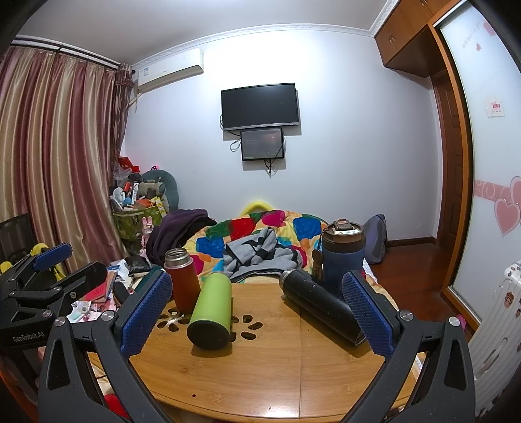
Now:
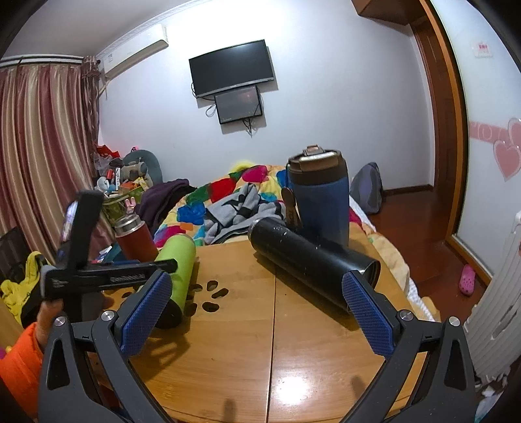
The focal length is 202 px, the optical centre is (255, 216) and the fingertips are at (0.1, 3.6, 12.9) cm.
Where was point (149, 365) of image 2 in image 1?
[197, 379]
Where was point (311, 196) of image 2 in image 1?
[336, 260]
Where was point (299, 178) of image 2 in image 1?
[330, 246]
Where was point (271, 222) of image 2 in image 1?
[301, 274]
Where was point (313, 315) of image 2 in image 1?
[329, 346]
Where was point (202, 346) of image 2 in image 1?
[244, 364]
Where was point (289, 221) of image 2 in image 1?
[314, 275]
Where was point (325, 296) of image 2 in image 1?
[339, 333]
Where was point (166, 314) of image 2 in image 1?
[214, 339]
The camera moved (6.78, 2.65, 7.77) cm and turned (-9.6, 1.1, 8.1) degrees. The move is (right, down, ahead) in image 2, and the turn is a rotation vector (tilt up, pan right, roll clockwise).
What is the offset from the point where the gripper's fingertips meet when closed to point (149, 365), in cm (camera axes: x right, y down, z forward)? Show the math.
Match in image 1: (197, 379)
Lens distortion: too large to triangulate
Depth: about 16.0 cm
Right of the camera: about -12.3 cm
Down from the camera: about 17.3 cm
From the fingertips = (right, down, depth) - fingertips = (-12.3, 17.3, 16.0) - (0.1, 3.6, 12.9) = (-12.4, 13.7, 3.1) cm
Would closing now pinch that exact spot? no
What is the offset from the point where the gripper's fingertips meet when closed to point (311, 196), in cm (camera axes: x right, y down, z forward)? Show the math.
Match in image 1: (336, 260)
Lens distortion: too large to triangulate
Depth: about 25.3 cm
Right of the camera = (x - centre x) * depth / focal length = (311 - 255) * 25.3 / 202 = 7.0 cm
Down from the camera = (y - centre y) * depth / focal length = (196 - 216) * 25.3 / 202 = -2.5 cm
From the fingertips = (right, down, depth) - fingertips = (7.0, -2.5, 25.3) - (0.1, 3.6, 12.9) = (6.9, -6.1, 12.4) cm
Would closing now pinch that exact spot? no
